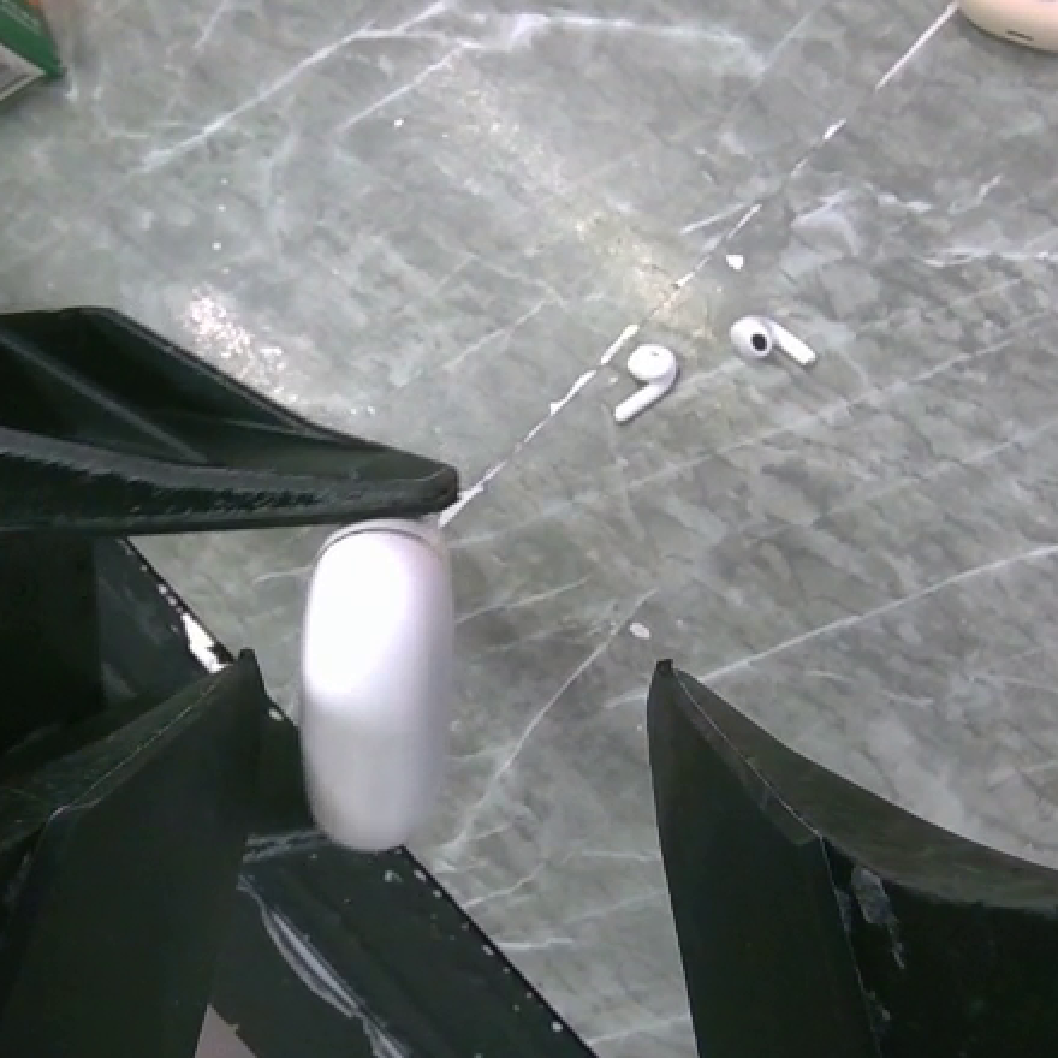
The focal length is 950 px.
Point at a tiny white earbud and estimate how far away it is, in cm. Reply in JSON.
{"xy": [650, 366], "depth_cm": 34.9}
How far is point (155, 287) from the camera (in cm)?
39.8
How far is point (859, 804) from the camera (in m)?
0.091
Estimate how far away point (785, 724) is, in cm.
35.9
